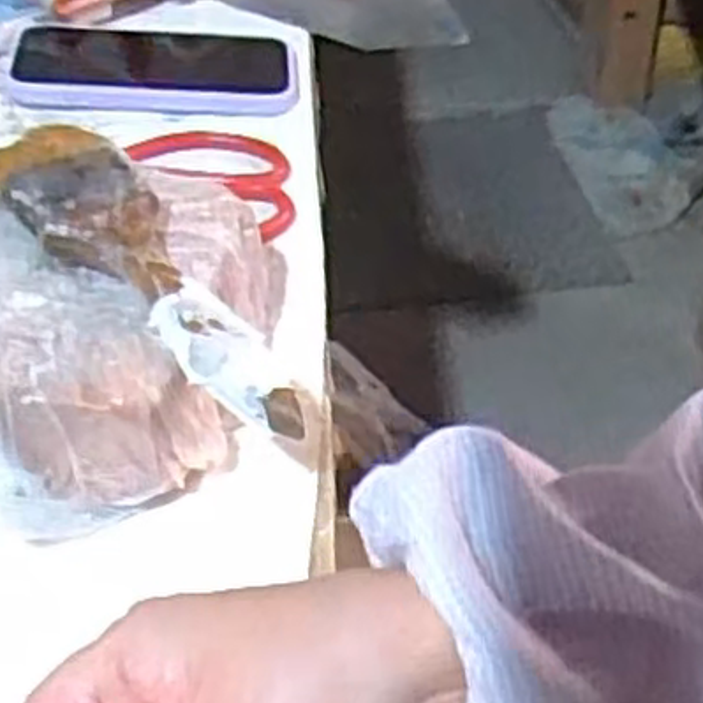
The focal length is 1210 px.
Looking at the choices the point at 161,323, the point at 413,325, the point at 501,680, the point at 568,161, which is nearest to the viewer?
the point at 501,680

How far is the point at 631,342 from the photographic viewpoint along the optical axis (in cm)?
179.1

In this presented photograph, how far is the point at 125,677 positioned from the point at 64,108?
42.7 cm

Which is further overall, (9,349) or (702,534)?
(9,349)

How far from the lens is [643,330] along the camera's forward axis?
5.904 ft

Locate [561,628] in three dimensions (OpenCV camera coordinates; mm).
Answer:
(54, 72, 307)

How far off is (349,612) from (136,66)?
1.740 ft

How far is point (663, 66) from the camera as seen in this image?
6.907 feet

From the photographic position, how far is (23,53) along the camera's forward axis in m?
0.742

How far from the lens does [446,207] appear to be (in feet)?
5.914

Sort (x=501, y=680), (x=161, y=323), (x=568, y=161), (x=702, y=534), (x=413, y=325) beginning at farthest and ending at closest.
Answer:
(x=568, y=161)
(x=413, y=325)
(x=161, y=323)
(x=702, y=534)
(x=501, y=680)

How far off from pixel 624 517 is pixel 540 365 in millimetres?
1458

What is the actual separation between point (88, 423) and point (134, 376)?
2.2 centimetres

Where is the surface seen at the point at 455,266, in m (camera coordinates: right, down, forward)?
(0.147, -0.116, 1.732)

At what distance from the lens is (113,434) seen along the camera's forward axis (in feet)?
1.343

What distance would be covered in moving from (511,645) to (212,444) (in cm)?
17.9

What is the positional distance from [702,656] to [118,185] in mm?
277

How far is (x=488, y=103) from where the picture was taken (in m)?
2.058

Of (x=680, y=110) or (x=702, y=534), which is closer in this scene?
(x=702, y=534)

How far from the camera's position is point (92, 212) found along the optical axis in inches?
17.81

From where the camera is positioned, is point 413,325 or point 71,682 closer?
point 71,682

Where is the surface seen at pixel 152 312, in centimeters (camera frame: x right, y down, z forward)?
(-6.9, -1.3, 42.4)

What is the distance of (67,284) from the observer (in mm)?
451
